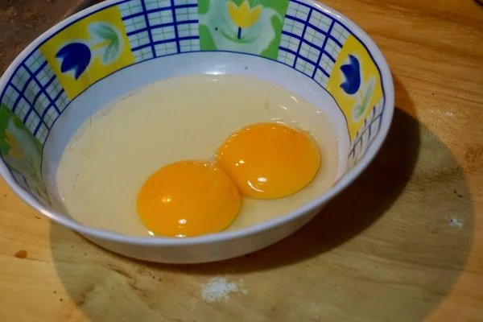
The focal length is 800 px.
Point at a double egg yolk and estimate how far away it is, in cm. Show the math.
Position in the image: (227, 180)
Opposite edges: (140, 217), (314, 142)
Size in the image = sqrt((314 - 140)**2 + (217 - 142)**2) = 189 px
Physical size ~ 7.5 cm
Depth = focal length * physical size / size in the image = 800 * 7.5 / 189 = 31.7 cm
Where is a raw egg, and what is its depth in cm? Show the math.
Position in the image: (188, 200)
Opposite edges: (137, 204), (239, 195)
Size in the image = sqrt((239 - 137)**2 + (204 - 195)**2) = 102 px
Physical size ~ 4.0 cm
Depth = focal length * physical size / size in the image = 800 * 4.0 / 102 = 31.4 cm
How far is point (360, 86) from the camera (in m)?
0.320
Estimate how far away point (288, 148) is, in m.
0.325
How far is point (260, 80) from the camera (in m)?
0.368
